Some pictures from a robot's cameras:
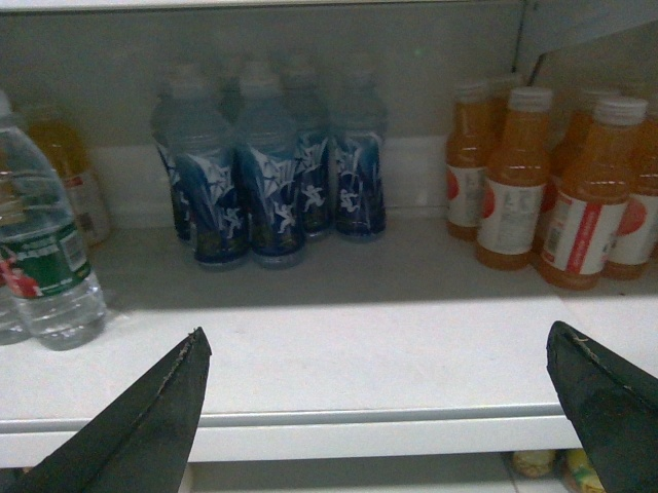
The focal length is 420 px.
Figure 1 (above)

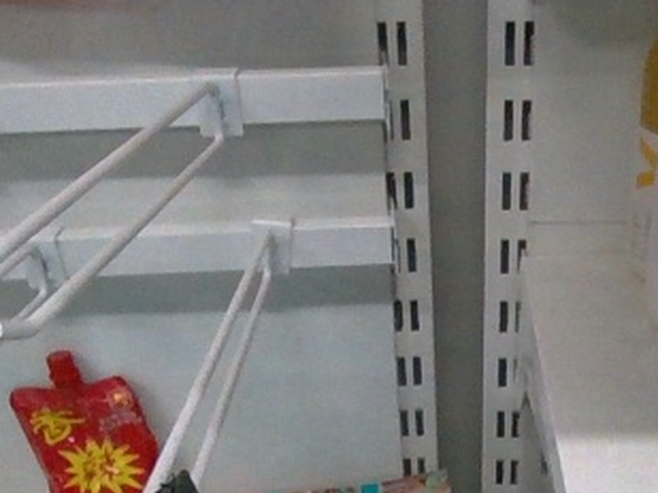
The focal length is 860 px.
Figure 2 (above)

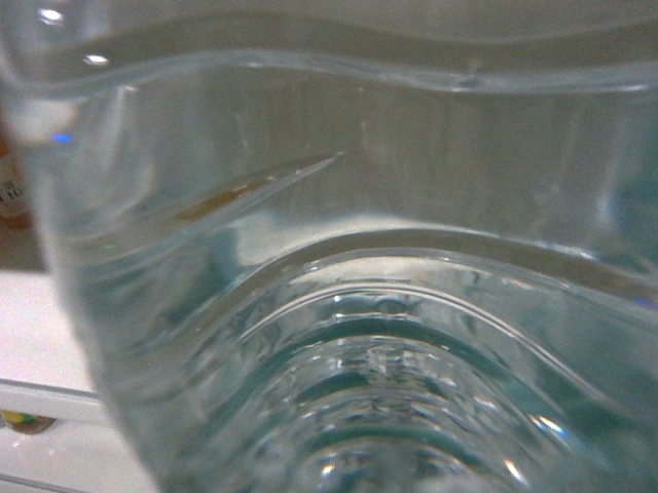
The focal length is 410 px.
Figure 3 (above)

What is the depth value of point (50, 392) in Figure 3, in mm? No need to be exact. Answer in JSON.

{"estimate_mm": 378}

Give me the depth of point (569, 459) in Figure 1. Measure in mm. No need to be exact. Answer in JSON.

{"estimate_mm": 528}

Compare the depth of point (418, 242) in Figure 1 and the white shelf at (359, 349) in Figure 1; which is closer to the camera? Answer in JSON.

{"estimate": "white shelf at (359, 349) in Figure 1"}

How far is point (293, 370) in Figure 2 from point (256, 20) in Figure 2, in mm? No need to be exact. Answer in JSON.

{"estimate_mm": 247}

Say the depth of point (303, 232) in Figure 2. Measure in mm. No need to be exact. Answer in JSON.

{"estimate_mm": 557}

